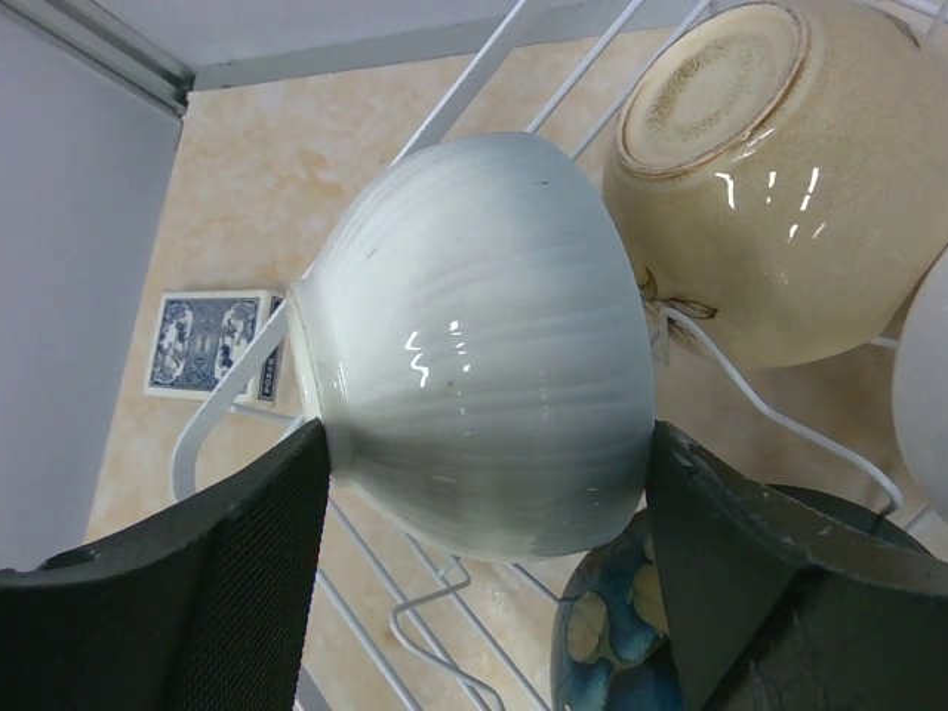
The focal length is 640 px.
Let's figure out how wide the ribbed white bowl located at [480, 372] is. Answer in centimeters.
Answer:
~7.6 cm
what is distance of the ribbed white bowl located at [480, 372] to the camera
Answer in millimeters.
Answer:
~130 mm
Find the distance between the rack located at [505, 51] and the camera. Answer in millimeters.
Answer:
~209 mm
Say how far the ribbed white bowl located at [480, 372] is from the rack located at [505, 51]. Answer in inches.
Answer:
~5.1 in
